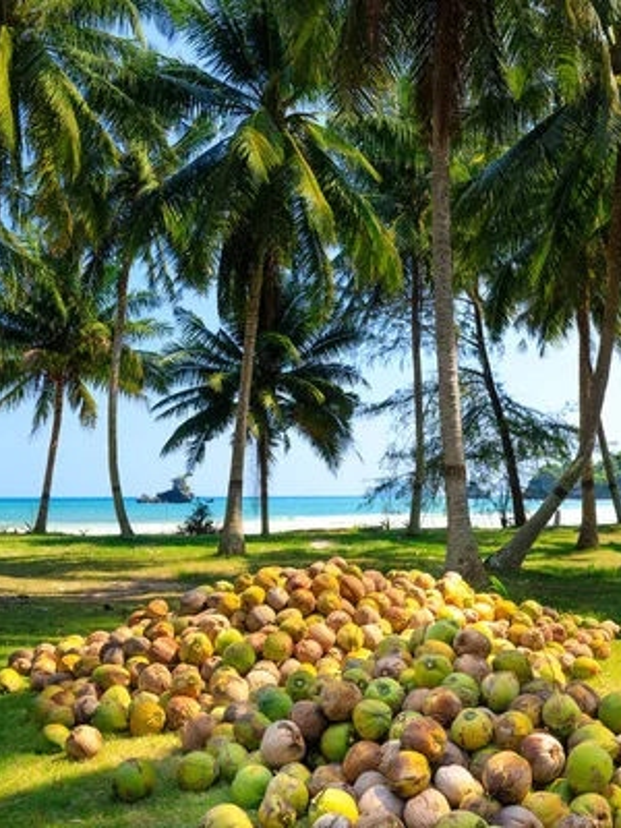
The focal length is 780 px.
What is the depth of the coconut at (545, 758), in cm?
295.5
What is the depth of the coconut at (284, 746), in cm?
325.0
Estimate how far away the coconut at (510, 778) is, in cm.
279.1
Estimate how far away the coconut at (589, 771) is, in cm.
283.6
